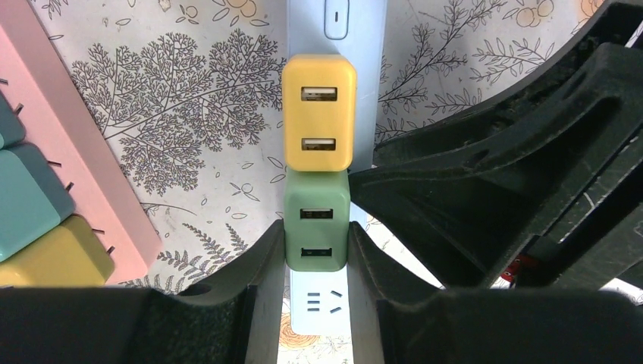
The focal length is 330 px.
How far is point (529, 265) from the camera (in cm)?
11.9
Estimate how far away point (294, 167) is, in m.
0.122
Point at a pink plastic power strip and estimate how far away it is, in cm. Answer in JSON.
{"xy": [39, 91], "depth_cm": 15.1}
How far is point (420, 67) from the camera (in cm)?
17.8
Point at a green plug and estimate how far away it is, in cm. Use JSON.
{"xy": [318, 192], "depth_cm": 12.1}
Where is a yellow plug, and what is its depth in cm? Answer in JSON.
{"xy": [320, 75], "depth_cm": 10.9}
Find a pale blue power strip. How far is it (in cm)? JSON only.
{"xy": [336, 26], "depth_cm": 14.1}
